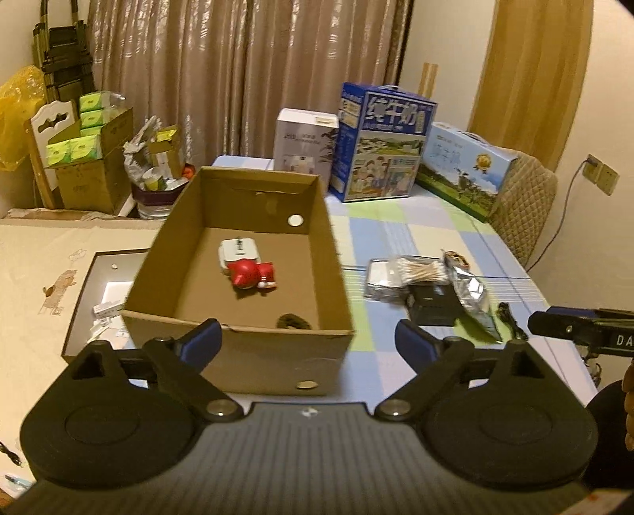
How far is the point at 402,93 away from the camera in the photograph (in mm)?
598

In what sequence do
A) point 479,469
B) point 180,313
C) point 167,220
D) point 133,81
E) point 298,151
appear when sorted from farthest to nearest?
point 133,81
point 298,151
point 180,313
point 167,220
point 479,469

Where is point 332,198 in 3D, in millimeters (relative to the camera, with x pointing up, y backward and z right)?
(130, -721, 56)

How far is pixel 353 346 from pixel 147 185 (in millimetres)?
1068

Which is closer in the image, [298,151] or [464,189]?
[298,151]

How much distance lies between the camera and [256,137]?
1600mm

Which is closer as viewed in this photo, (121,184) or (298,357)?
(298,357)

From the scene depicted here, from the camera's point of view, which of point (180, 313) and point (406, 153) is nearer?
point (180, 313)

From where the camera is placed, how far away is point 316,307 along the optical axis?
435 mm

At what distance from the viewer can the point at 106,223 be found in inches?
37.12

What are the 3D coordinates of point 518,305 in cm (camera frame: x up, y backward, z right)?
(-11.2, -49.4, 43.0)

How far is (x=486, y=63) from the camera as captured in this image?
0.662 metres

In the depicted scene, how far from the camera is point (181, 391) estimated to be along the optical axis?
0.064 m

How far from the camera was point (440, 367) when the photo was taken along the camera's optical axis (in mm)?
75

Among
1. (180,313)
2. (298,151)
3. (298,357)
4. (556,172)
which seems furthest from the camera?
(556,172)

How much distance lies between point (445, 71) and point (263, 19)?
967 mm

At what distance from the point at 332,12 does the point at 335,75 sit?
37.4cm

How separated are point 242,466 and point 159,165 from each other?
125.1 cm

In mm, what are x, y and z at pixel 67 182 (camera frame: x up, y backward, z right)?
(282, -889, -995)

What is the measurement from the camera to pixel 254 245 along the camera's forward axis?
0.487 metres

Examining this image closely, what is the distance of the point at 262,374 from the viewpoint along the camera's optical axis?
0.279m

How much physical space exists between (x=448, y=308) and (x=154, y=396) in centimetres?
43.8

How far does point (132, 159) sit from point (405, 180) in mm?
1020
